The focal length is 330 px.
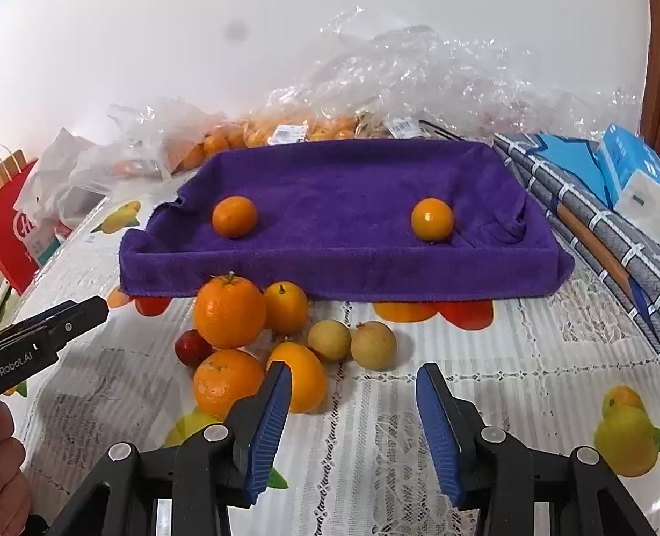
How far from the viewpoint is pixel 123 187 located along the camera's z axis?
456mm

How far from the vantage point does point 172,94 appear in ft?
1.65

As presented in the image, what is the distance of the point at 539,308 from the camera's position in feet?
0.65

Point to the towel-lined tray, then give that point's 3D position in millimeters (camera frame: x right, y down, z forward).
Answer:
(346,265), at (11, -2, 210)

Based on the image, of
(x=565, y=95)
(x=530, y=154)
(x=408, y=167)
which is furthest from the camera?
(x=565, y=95)

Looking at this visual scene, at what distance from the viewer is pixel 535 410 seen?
0.478 feet

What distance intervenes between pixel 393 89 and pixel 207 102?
325 millimetres

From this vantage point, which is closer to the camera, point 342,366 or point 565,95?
point 342,366

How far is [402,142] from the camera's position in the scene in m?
0.35

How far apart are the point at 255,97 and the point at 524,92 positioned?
426 millimetres

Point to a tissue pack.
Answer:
(641,184)

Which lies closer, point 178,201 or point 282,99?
point 178,201

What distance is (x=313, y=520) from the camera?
12.0 centimetres

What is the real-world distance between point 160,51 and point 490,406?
2.243 ft

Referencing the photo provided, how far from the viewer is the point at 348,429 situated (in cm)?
15.8

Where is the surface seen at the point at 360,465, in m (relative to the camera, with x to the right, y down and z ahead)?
(0.013, 0.097, 0.141)

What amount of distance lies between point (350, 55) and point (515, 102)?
255mm

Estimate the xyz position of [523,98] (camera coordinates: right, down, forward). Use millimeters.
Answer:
(280, -258, 384)

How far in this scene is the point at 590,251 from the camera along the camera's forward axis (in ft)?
0.69
